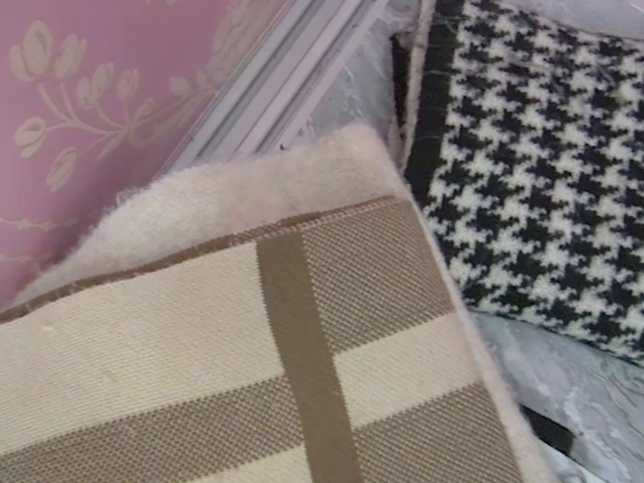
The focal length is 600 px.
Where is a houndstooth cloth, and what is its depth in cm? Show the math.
Pixel: (583, 144)
Edge pixels: (538, 324), (613, 37)
Size in the image = sqrt((613 - 538)**2 + (324 - 37)**2) = 297 px
Real size ~ 17.1 cm
Depth = focal length * real size / size in the image = 600 * 17.1 / 297 = 34.5 cm
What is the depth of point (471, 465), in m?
0.264
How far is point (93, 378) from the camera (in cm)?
25.5
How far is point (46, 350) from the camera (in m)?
0.264
